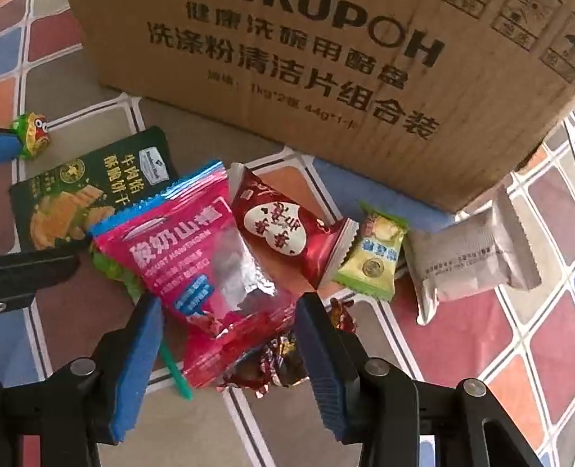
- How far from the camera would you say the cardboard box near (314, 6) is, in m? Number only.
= 0.099
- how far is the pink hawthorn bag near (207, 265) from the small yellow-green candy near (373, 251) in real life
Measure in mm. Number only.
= 73
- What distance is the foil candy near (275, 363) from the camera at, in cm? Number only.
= 12.2
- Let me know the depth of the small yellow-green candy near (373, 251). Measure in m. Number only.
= 0.149
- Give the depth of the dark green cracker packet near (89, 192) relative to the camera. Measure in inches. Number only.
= 5.4
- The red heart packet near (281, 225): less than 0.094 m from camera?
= no
